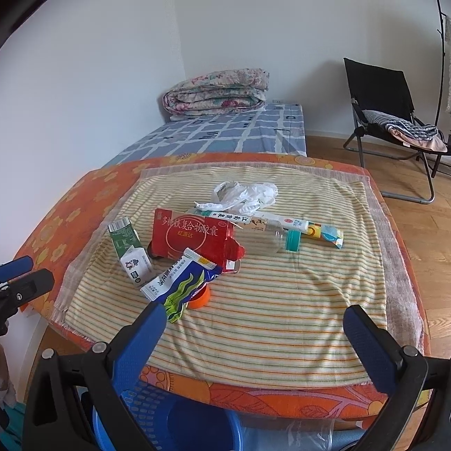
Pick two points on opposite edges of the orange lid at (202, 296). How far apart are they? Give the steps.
Actual size ≈ 3.8 cm
Edge pixels: (190, 309), (210, 290)
Size in the image = √((210 − 190)² + (309 − 290)²) = 28 px
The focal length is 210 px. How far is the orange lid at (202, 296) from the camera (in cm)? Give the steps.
Depth = focal length × actual size ÷ size in the image = 210 × 3.8 ÷ 28 = 28.5 cm
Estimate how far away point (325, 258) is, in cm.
33.0
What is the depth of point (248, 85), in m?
1.09
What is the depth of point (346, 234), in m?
0.36
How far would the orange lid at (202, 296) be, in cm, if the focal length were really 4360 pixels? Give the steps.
Depth = focal length × actual size ÷ size in the image = 4360 × 3.8 ÷ 28 = 591.7 cm
